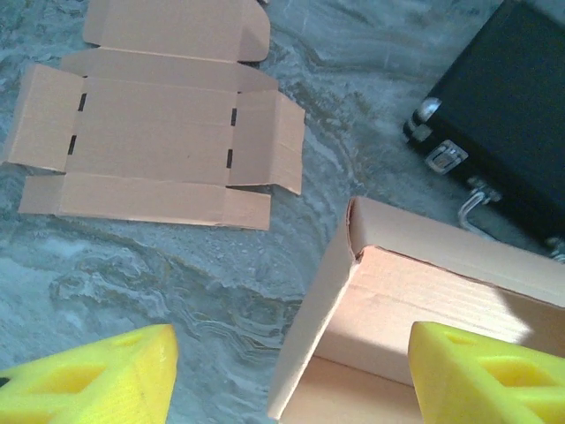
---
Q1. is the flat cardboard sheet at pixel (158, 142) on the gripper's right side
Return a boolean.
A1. False

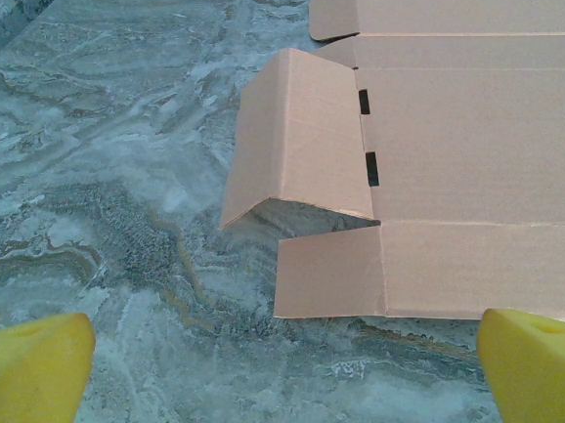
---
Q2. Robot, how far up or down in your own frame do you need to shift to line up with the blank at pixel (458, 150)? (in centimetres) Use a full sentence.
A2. The vertical component of the blank at pixel (458, 150)'s offset from the gripper axis, in the wrist image, is 1.1 cm up.

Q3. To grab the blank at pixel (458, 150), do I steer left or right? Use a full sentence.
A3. To reach the blank at pixel (458, 150), the hand has to go right.

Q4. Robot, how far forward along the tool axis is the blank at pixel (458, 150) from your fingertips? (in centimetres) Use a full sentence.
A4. The fingertips would draw even with the blank at pixel (458, 150) after a forward move of 10.2 cm.

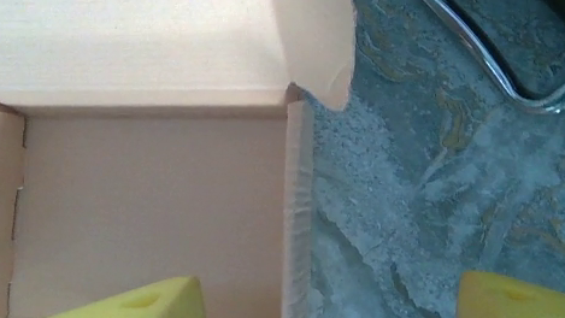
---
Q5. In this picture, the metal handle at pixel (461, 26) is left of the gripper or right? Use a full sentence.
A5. The metal handle at pixel (461, 26) is positioned to the gripper's right.

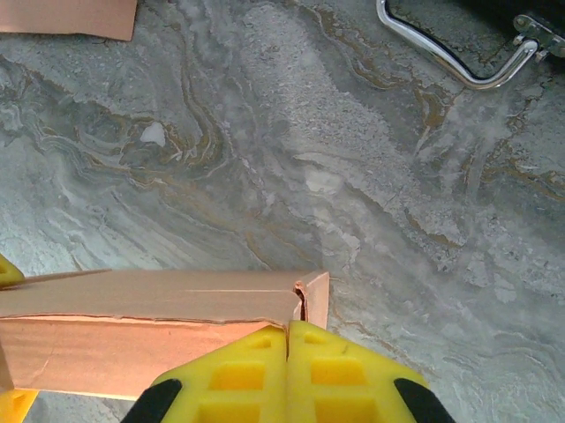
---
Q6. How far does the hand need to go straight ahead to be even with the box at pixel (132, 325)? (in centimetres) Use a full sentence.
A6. Ignoring sideways offset, the box at pixel (132, 325) is ahead of the fingertips along the approach axis by 1.7 cm.

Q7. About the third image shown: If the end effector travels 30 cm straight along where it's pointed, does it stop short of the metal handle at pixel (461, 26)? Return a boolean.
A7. False

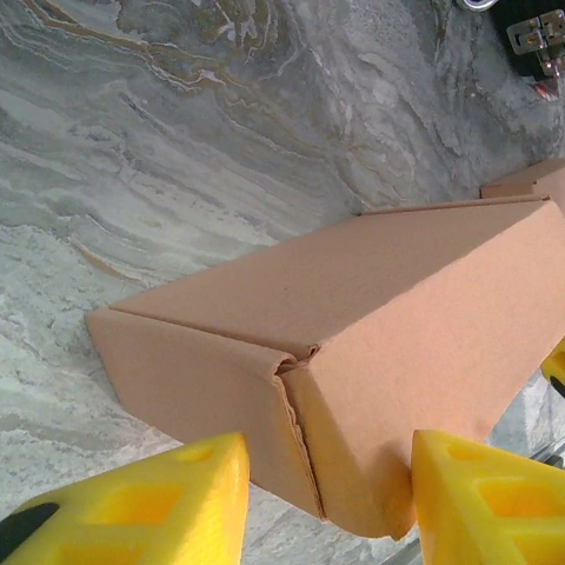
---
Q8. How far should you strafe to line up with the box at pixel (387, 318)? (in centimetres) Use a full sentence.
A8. Laterally, the box at pixel (387, 318) lies away from the gripper tips by 1.3 cm right.

